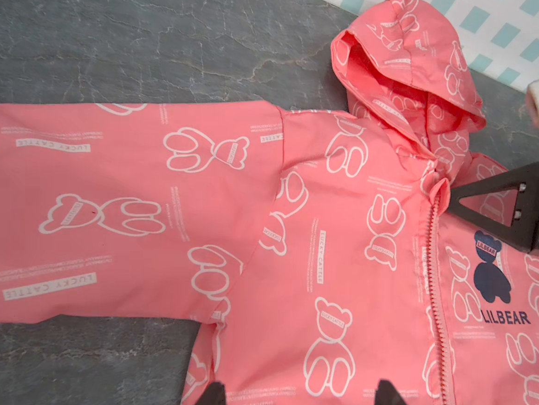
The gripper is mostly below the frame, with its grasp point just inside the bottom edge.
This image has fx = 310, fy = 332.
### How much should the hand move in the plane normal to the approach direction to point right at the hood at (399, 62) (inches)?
Right 4.3 inches / up 3.3 inches

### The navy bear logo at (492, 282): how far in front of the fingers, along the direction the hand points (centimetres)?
Roughly 19.0 centimetres

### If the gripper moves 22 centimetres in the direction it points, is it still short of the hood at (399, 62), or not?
Yes

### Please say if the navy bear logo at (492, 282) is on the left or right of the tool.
Right

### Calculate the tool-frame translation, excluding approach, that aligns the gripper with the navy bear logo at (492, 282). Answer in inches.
Right 7.8 inches / down 4.0 inches

